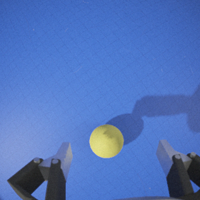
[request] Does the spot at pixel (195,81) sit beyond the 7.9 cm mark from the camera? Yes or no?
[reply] Yes
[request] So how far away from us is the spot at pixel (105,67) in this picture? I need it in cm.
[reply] 19.1
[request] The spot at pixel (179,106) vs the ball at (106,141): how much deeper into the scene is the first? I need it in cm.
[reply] 4.2
